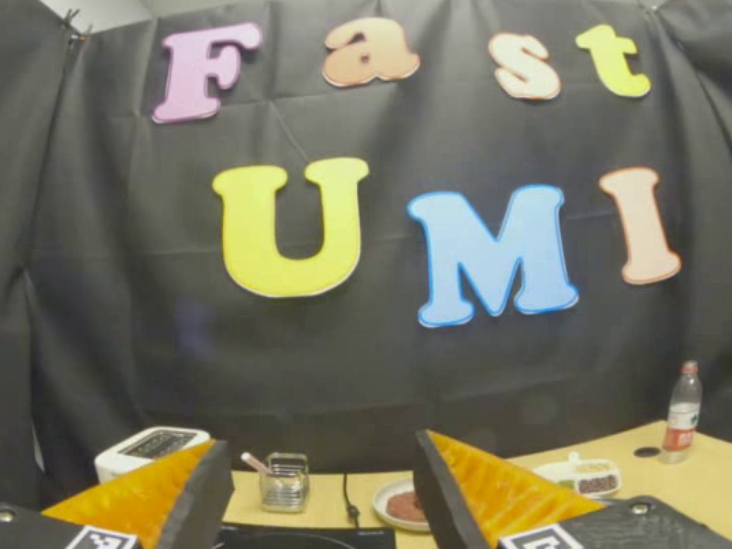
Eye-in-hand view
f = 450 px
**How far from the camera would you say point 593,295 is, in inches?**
Roughly 36.7 in.

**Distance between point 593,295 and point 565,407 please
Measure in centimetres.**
Roughly 30.1 cm.

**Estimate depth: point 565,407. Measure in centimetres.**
Roughly 90.6 cm.

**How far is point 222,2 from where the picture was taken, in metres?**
Roughly 2.126 m.

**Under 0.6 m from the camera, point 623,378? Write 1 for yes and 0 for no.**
0

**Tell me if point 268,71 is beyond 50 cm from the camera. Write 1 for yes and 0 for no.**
1

